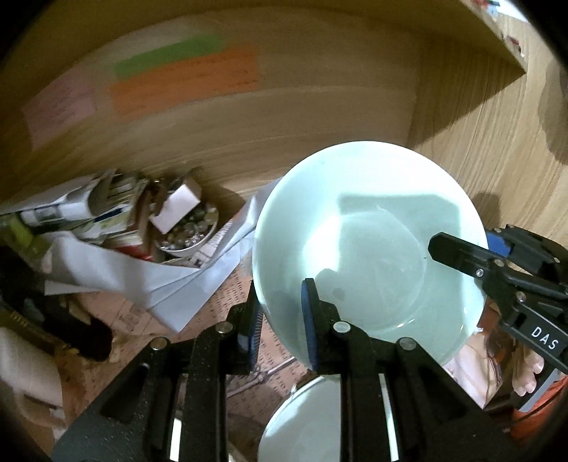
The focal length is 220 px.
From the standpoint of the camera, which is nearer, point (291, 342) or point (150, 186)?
point (291, 342)

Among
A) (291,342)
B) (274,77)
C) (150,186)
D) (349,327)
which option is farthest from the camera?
(150,186)

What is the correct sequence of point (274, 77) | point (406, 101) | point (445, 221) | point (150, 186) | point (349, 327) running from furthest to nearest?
point (406, 101) → point (150, 186) → point (274, 77) → point (445, 221) → point (349, 327)

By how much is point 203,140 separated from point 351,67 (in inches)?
10.20

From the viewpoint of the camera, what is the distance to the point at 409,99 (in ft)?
1.07

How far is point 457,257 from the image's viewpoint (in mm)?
97

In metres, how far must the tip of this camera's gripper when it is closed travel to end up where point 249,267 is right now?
0.17

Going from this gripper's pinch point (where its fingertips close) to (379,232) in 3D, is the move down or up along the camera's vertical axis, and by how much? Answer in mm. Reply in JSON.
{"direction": "up", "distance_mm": 32}

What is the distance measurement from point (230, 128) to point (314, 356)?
0.998 ft

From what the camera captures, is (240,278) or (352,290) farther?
(240,278)

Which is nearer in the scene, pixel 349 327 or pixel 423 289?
pixel 349 327

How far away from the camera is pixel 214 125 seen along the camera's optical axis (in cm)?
27.6

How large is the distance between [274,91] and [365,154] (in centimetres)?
21.2

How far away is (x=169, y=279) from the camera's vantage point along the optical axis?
0.859 ft

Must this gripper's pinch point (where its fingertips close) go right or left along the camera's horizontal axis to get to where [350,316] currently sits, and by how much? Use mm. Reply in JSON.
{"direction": "right", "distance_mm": 43}

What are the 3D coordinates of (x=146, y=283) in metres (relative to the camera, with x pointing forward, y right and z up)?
(0.245, -0.184, -0.072)

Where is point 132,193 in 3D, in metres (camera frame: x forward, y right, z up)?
(0.228, -0.192, 0.045)

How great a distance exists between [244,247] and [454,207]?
265mm

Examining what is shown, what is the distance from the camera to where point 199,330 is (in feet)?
0.75

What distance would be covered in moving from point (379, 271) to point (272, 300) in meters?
0.08

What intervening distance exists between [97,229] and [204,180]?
0.19m

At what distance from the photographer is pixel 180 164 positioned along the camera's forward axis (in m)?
0.29

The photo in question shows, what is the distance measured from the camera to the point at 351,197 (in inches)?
5.89

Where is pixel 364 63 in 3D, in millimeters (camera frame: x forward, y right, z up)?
(262, 131, 269)

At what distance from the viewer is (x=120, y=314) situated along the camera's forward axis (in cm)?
19.9

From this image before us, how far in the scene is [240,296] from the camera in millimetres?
264

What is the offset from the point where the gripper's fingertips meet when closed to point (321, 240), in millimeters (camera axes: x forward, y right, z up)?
(17, 26, 27)
